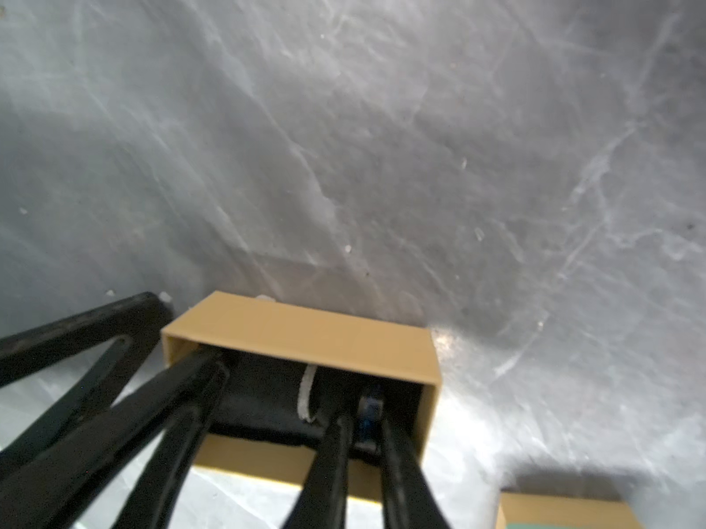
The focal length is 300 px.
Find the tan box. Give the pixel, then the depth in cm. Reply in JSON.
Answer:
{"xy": [299, 329], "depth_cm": 9.2}

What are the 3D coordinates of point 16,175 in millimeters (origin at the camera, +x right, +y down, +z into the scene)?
(-113, -28, 101)

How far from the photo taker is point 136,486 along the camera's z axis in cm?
7.8

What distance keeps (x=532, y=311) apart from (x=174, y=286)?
12.3 cm

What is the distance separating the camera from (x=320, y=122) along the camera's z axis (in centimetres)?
8.5

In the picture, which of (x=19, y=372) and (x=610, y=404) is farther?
(x=610, y=404)

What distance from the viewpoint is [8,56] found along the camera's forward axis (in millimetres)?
89

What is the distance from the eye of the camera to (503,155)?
8.3cm

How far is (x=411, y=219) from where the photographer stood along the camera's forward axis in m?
0.091

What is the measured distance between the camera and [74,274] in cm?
11.1

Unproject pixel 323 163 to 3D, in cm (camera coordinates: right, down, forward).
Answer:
(-0.8, -2.8, 8.8)

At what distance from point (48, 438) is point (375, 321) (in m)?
0.098

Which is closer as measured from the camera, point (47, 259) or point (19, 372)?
point (19, 372)

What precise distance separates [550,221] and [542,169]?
0.048 ft

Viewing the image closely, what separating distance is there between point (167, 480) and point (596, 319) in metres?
0.133

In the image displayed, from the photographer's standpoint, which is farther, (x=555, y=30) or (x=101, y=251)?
(x=101, y=251)

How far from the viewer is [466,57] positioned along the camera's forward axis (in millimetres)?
76

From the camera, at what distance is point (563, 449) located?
4.40 inches
